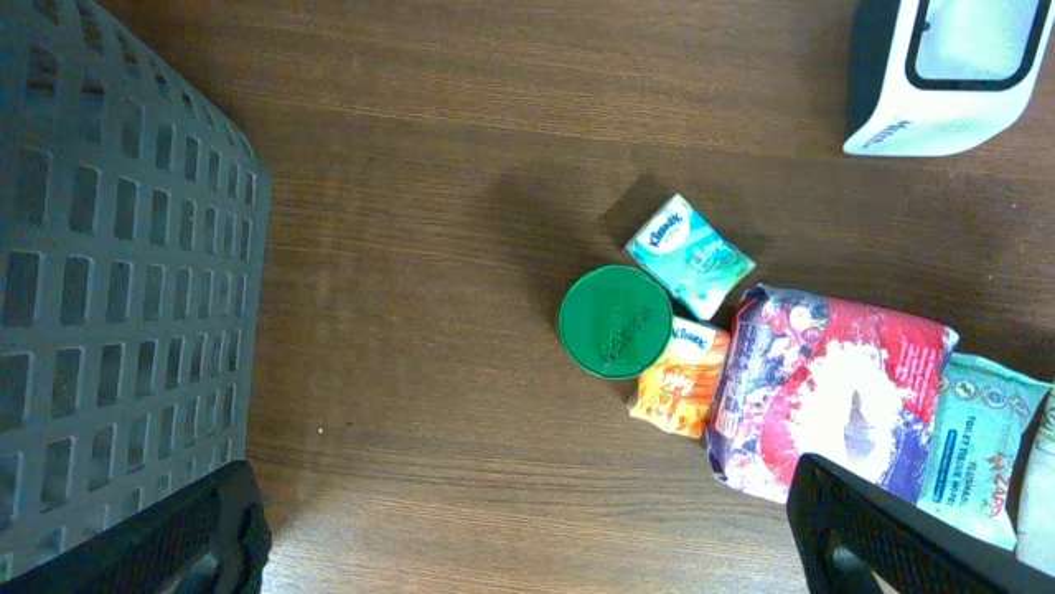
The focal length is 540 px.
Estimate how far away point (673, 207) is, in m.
0.365
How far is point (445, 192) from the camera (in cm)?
40.0
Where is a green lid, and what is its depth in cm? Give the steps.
Location: (617, 315)
Edge pixels: (575, 361), (654, 282)
Size in the image = √((654 − 575)² + (361 − 282)²) = 112 px
Actual size ≈ 6.5 cm
Distance from the camera = focal length × actual size / size in the image = 540 × 6.5 / 112 = 31.3 cm
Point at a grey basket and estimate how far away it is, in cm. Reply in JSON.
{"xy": [137, 180], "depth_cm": 24.1}
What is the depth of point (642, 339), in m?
0.309
